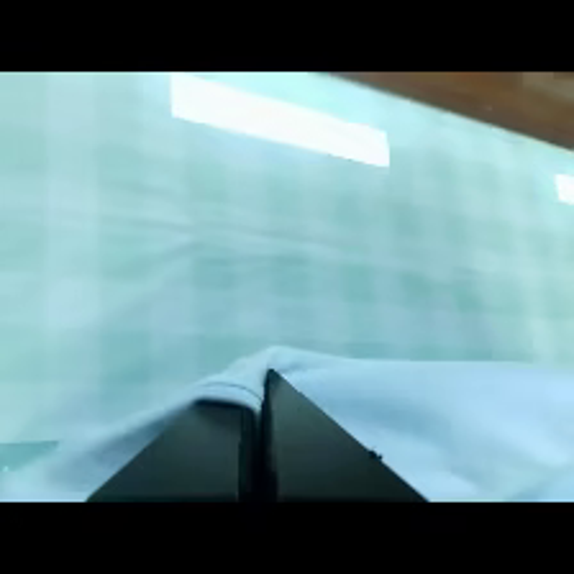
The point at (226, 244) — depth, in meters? 0.525 meters
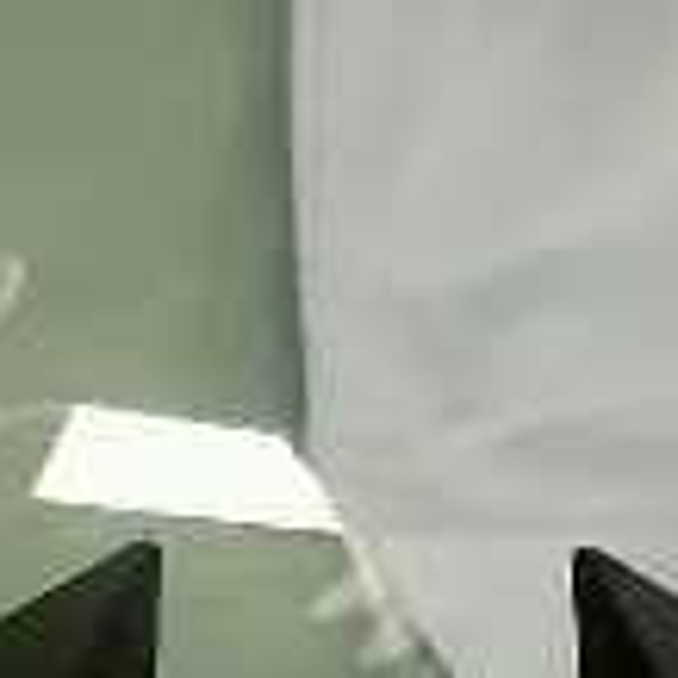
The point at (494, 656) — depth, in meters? 0.334 meters
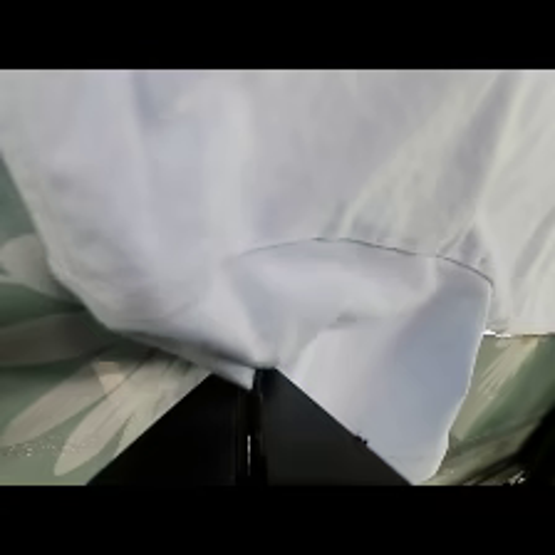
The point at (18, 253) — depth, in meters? 0.112 meters
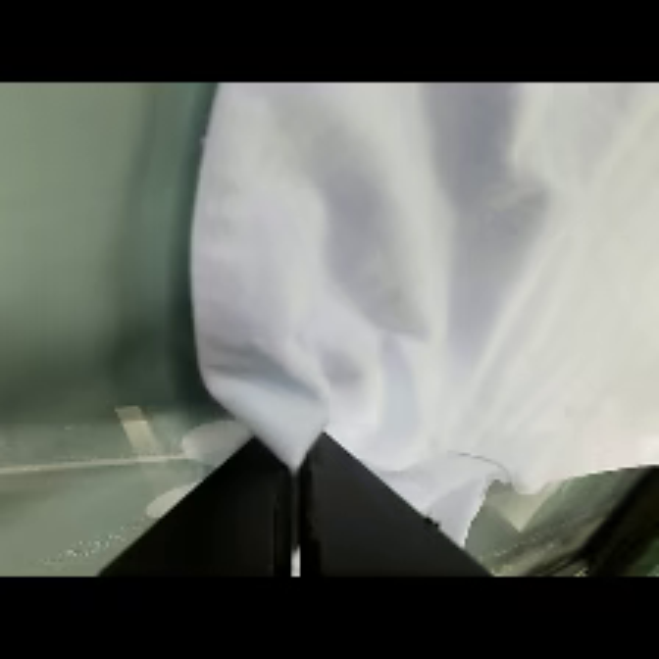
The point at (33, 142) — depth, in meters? 0.101 meters
